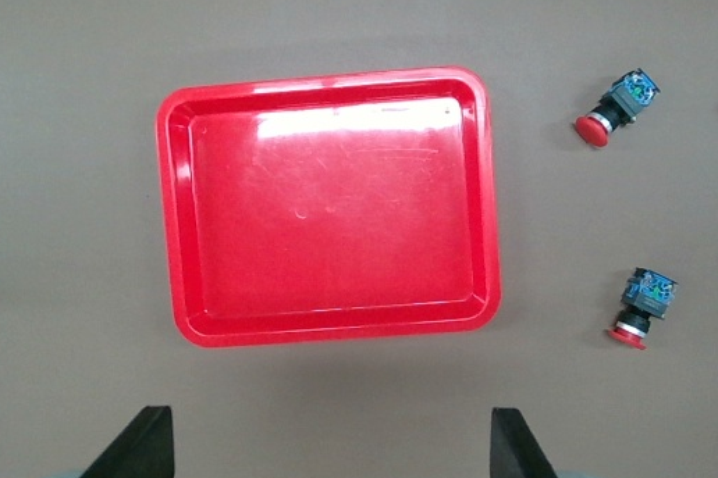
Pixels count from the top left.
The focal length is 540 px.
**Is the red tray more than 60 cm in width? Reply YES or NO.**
NO

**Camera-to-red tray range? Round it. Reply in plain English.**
The red tray has a depth from the camera of 56 cm.

